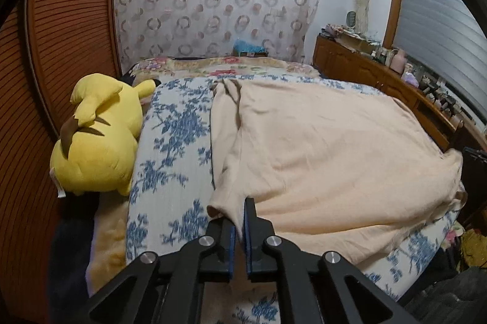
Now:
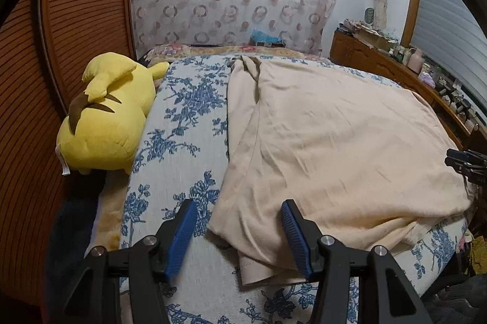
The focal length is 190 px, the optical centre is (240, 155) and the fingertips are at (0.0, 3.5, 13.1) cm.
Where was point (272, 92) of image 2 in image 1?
[252, 117]
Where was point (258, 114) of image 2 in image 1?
[240, 139]
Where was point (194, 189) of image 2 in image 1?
[186, 217]
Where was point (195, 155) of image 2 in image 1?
[184, 185]
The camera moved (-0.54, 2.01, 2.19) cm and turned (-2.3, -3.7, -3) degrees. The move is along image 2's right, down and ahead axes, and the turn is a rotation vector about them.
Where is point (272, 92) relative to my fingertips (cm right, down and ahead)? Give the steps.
Match in image 1: (252, 117)
Lens distortion: too large to triangulate
Depth ≈ 23.3 cm
Right of the camera ≈ 4.1 cm
Down from the camera ≈ -8.1 cm
Offset = (right, down, depth) - fingertips = (4.1, -8.1, 23.3) - (0.0, 3.5, 13.1) = (4.1, -11.6, 10.2) cm
Between the fingers? no
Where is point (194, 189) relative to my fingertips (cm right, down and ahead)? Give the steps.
Match in image 1: (186, 217)
Lens distortion: too large to triangulate
Depth ≈ 14.5 cm
Right of the camera = (x - centre x) * depth / focal length = (194 - 240) * 14.5 / 190 = -3.5 cm
Down from the camera = (y - centre y) * depth / focal length = (189 - 155) * 14.5 / 190 = 2.6 cm
Offset = (right, down, depth) - fingertips = (-3.5, 2.6, 14.5) - (0.0, 3.5, 13.1) = (-3.5, -0.9, 1.4) cm
Between the fingers? no
